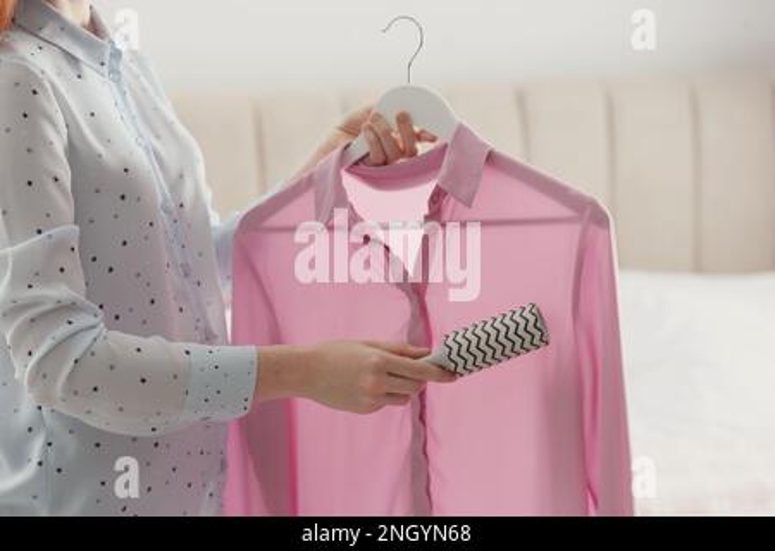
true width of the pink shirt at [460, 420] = 45 centimeters
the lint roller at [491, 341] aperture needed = 5 centimeters
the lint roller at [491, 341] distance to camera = 172 centimeters
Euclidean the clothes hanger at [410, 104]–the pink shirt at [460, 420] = 37 centimeters
